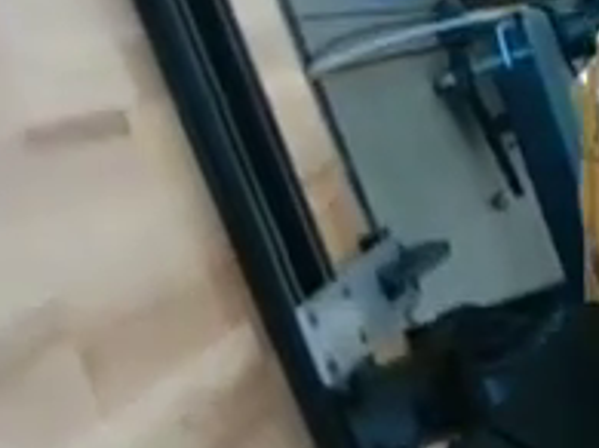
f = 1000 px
real distance the spot at pixel (296, 62) to the spot at pixel (87, 133):
25.5 cm
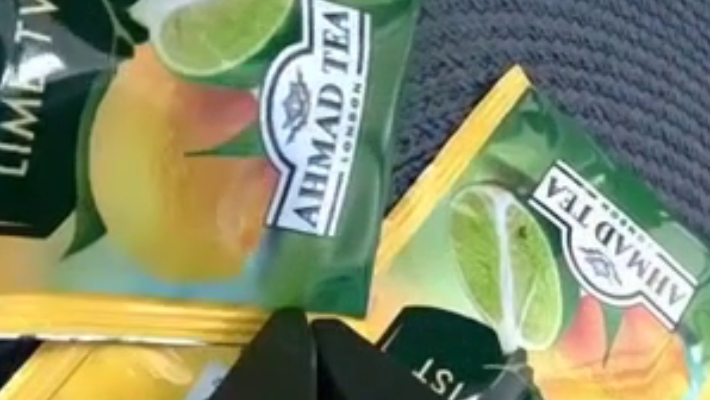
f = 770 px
real distance the spot at pixel (408, 217) to the spot at pixel (575, 48):
4.4 cm
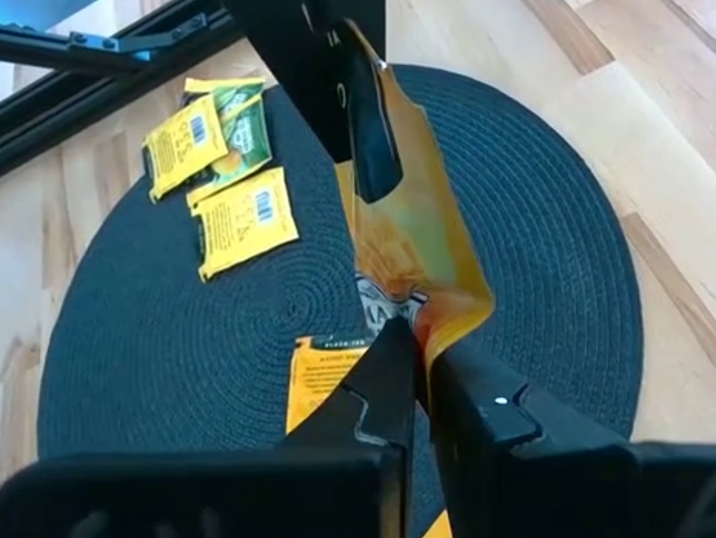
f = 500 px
real distance the spot at pixel (348, 114) to the spot at pixel (516, 137):
23.5 cm
